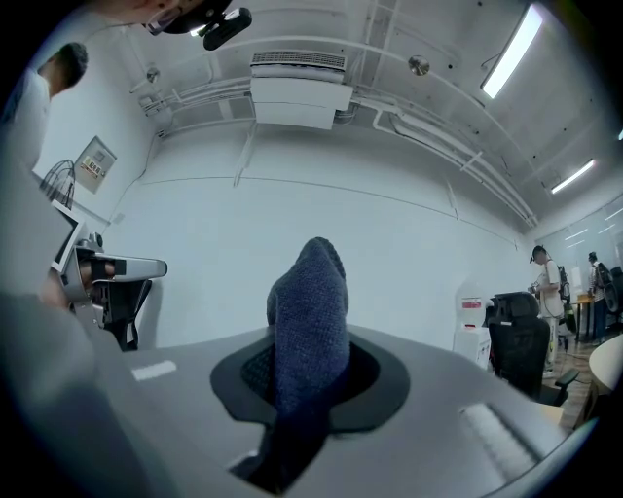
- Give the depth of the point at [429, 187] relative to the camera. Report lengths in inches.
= 60.9
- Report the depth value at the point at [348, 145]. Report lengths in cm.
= 160.6
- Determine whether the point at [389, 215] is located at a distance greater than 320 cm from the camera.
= No
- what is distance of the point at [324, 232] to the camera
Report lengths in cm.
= 119.8
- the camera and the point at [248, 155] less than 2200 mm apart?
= Yes
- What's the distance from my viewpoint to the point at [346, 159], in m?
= 1.516
